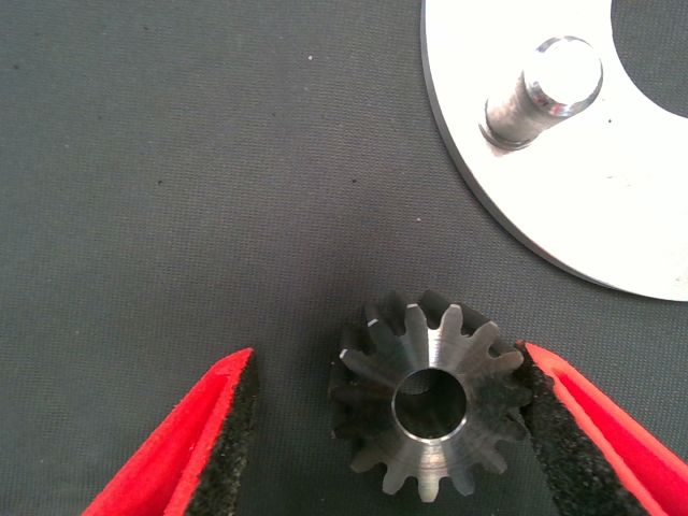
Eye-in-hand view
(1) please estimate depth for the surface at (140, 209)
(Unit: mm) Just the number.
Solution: 104
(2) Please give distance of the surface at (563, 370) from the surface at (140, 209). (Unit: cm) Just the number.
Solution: 10.5
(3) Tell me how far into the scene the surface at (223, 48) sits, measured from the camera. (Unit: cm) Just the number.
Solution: 10.2
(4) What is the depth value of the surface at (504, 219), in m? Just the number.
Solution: 0.101
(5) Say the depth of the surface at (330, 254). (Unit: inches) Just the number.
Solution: 4.2
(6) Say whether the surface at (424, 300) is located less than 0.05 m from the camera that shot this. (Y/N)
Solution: N
